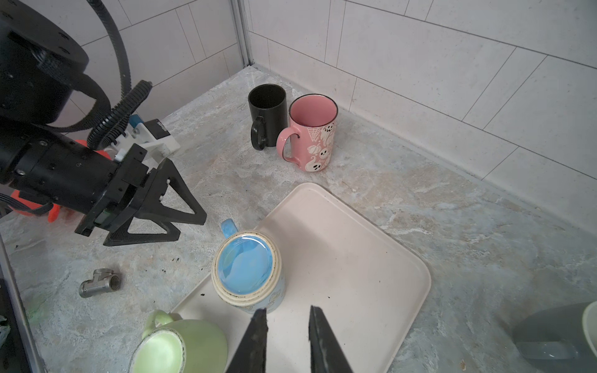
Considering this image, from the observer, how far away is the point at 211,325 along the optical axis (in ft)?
0.971

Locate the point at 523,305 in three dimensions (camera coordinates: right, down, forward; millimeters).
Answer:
(351, 144, 310)

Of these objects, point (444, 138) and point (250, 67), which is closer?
point (444, 138)

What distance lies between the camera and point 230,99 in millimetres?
597

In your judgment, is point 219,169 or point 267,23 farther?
point 267,23

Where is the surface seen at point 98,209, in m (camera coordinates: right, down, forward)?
(-0.178, 0.007, 0.197)

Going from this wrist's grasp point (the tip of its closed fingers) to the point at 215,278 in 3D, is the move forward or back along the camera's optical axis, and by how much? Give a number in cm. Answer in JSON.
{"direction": "forward", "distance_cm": 14.5}

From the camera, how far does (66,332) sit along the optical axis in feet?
1.058

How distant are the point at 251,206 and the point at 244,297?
21.2 centimetres

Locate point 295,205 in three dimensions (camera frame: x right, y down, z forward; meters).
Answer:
(0.016, 0.010, 0.409)

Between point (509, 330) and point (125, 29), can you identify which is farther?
point (125, 29)

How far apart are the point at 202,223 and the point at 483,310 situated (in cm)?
41.9

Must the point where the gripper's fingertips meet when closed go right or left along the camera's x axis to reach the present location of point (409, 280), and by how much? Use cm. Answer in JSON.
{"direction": "right", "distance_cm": 19.4}

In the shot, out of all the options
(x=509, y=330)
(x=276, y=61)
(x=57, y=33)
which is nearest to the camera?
(x=57, y=33)

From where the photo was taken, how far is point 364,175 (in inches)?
17.37

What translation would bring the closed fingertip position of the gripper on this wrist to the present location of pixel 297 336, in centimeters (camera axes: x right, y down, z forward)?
(1.6, 13.2, 20.8)

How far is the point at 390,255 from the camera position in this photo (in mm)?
352

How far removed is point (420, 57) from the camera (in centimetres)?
39.2

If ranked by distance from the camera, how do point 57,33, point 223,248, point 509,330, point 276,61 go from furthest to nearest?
point 276,61 > point 509,330 > point 223,248 > point 57,33

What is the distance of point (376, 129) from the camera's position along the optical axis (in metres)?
0.507

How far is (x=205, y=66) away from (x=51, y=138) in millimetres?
575

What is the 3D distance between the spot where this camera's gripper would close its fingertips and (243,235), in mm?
175

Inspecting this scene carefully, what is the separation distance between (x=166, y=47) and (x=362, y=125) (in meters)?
0.541

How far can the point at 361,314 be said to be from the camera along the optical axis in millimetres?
312

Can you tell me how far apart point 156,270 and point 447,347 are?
46.3 cm

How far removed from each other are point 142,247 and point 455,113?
2.105 feet

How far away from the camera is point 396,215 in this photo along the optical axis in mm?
392
